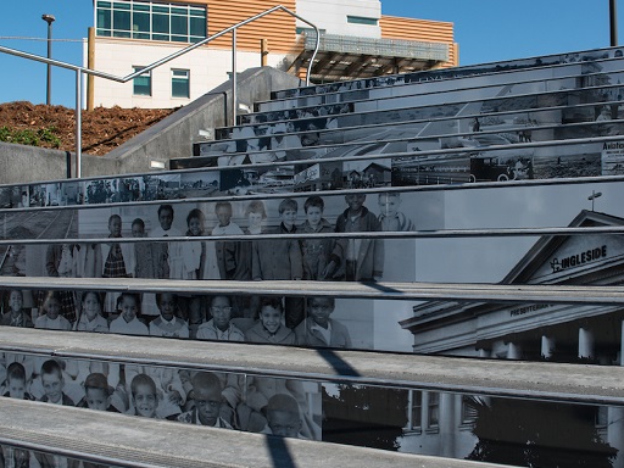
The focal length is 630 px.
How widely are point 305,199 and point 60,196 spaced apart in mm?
2372

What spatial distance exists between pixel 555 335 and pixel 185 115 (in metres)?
5.39

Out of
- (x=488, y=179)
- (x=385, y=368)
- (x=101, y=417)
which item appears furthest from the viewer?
(x=488, y=179)

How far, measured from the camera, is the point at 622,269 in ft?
7.16

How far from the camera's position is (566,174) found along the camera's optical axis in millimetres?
2872

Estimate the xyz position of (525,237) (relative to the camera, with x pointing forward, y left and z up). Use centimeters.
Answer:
(232, -81, -1)

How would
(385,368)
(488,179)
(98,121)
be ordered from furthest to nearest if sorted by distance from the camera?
(98,121) → (488,179) → (385,368)

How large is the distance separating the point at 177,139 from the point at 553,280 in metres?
4.93

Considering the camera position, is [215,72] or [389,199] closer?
[389,199]

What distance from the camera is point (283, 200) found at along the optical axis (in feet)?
10.4

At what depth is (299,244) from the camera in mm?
2896

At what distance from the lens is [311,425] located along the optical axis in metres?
2.08

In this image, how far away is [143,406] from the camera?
8.02 feet

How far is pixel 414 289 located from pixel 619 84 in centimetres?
340

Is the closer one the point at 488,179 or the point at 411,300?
the point at 411,300

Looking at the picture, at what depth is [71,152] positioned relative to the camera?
5827mm

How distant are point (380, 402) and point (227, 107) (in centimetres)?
583

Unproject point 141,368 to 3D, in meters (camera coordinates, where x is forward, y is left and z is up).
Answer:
(2.42, 0.64, -0.51)

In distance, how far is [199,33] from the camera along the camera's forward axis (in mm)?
31951

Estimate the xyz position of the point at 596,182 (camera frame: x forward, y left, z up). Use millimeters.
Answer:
(2282, -1063, 194)

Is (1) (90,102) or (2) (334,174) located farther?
(1) (90,102)

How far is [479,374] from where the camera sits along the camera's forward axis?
1940 mm

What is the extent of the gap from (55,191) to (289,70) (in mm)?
21607
